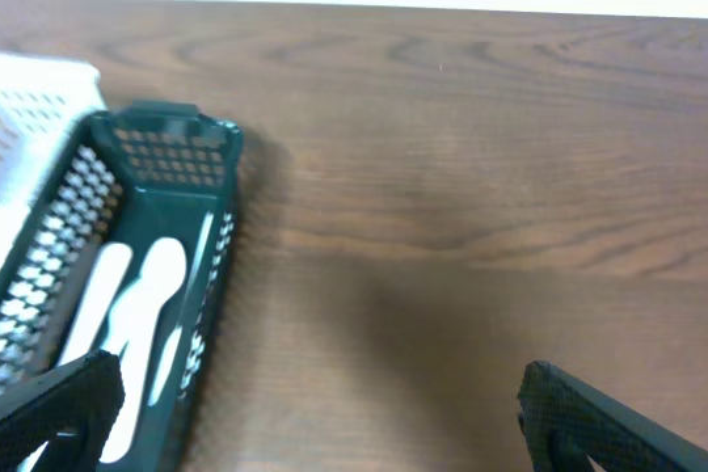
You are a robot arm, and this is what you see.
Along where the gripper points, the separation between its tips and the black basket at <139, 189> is 29 centimetres.
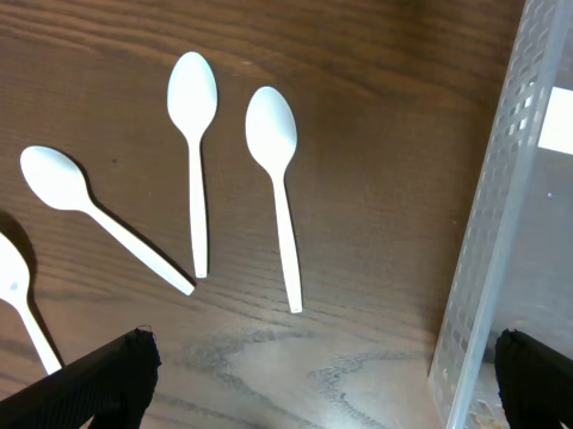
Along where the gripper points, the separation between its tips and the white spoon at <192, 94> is 22 centimetres.
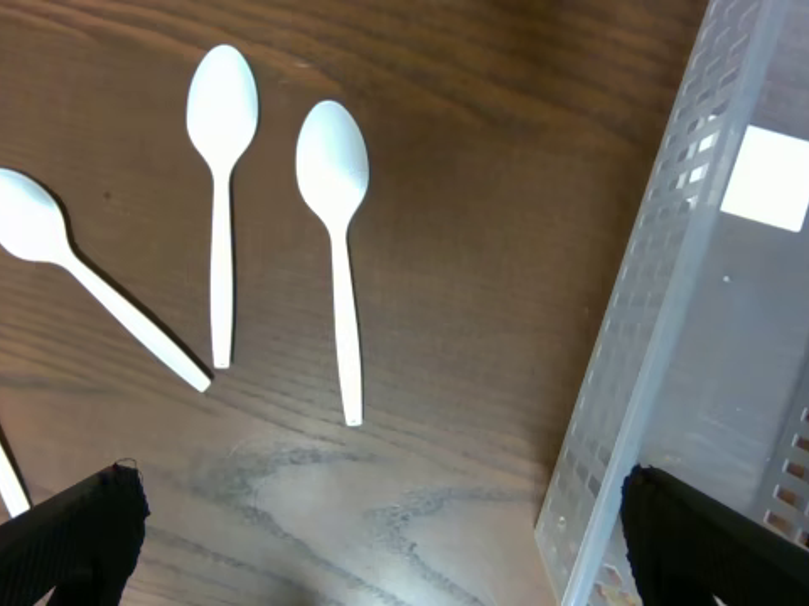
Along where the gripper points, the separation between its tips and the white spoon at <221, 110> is 23 centimetres.
